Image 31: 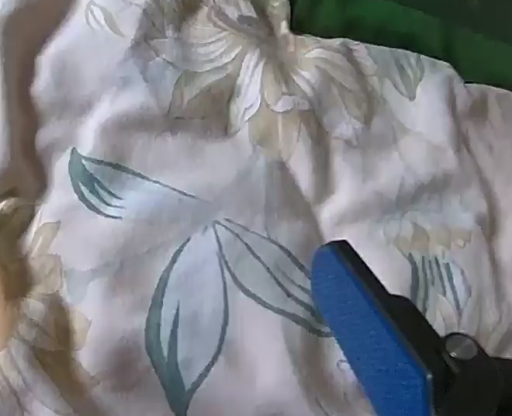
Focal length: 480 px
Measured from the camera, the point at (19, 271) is 5.7 inches away.
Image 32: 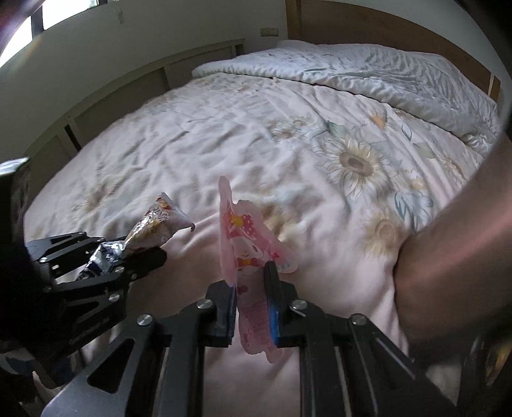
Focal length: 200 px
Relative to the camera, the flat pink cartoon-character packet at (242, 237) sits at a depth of 4.5 inches.
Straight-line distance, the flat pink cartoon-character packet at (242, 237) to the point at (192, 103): 16.7 inches.
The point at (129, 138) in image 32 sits 13.0 inches from the camera.
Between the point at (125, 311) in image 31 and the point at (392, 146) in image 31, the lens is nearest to the point at (125, 311) in image 31.
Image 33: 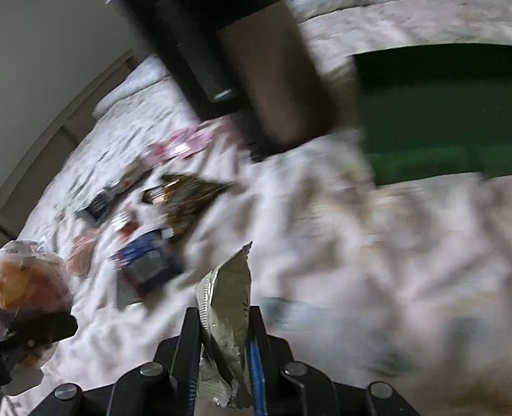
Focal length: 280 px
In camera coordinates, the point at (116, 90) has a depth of 37.3 inches.
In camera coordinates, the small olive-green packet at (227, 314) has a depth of 4.0 inches.
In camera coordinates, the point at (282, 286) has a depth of 7.8 inches.
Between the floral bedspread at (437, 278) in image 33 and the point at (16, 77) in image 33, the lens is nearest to the floral bedspread at (437, 278) in image 33.
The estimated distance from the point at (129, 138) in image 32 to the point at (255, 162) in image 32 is 11.3 inches.
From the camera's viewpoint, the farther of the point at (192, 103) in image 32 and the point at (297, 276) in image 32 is the point at (192, 103) in image 32.
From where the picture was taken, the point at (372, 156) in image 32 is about 9.3 inches away.
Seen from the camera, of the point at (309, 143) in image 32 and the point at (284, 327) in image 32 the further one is the point at (309, 143) in image 32.
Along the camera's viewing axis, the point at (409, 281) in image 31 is 7.0 inches out.
